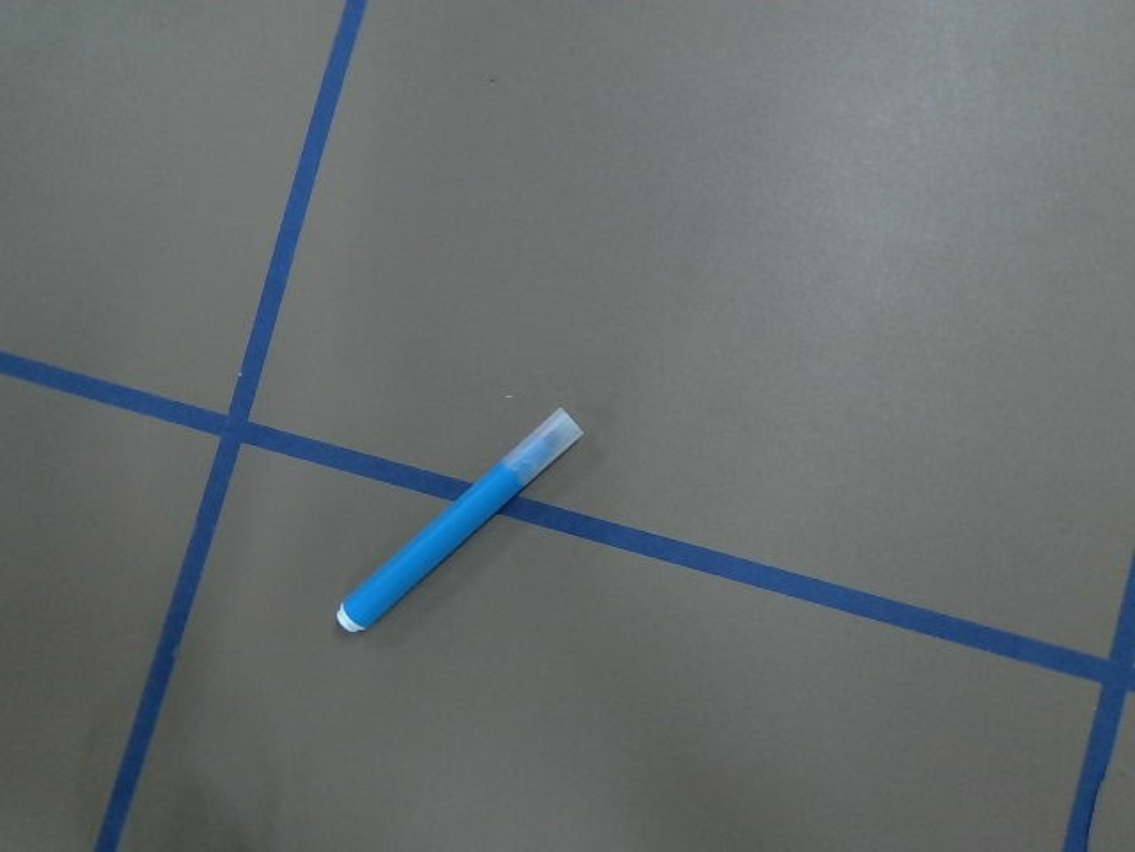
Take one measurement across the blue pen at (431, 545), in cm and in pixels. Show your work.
True size ≈ 13.1 cm
Edges: (343, 625), (571, 419)
Size in the image = sqrt((571 - 343)^2 + (625 - 419)^2) = 307 px
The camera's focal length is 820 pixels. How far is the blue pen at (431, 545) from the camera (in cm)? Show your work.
Depth = focal length * true size / size in the image = 820 * 13.1 / 307 = 35.0 cm
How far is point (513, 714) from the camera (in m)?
0.35
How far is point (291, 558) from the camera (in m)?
0.37
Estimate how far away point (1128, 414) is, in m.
0.34
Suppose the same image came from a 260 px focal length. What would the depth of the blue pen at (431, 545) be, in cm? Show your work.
Depth = focal length * true size / size in the image = 260 * 13.1 / 307 = 11.1 cm
